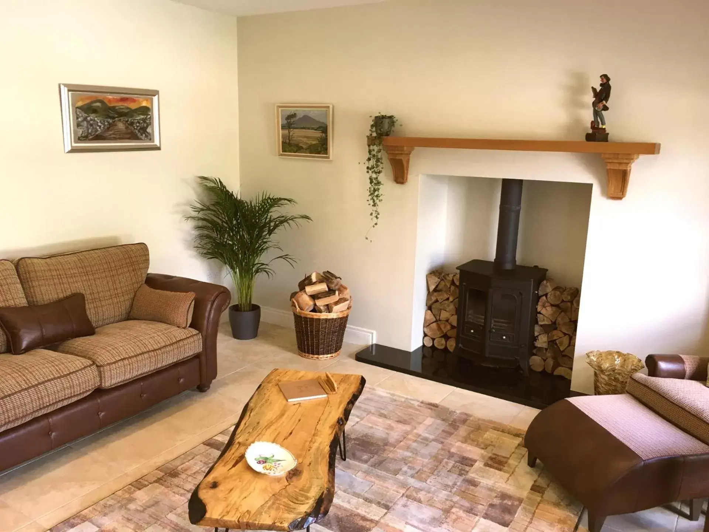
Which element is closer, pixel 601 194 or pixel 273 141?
pixel 601 194

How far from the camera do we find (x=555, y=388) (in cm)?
390

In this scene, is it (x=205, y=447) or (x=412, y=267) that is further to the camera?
(x=412, y=267)

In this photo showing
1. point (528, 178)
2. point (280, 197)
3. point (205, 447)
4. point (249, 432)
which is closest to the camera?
point (249, 432)

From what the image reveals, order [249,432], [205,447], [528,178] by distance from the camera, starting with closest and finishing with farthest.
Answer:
[249,432]
[205,447]
[528,178]

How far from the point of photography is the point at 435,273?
4504 millimetres

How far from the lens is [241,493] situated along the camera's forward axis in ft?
6.69

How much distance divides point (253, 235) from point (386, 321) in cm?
122

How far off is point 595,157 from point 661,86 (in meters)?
0.50

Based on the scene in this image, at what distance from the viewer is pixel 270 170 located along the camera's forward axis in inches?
195

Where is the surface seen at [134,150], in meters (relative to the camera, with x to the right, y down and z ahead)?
(-1.56, -0.82, 4.23)

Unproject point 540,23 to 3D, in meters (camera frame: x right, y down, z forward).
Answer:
(1.12, -1.46, 3.59)

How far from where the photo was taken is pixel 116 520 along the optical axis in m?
2.54

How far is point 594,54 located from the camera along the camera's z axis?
346 centimetres

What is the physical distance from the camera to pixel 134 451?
10.2 feet

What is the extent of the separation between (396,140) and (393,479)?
7.26ft

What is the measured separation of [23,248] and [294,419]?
87.2 inches

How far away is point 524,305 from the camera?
3979 millimetres

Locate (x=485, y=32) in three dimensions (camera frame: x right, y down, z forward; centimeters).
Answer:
(83, -148, 377)

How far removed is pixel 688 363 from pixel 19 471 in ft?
11.0

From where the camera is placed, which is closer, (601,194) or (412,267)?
(601,194)

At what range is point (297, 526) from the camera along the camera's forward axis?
194 cm

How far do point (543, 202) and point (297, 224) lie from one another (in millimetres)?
1917
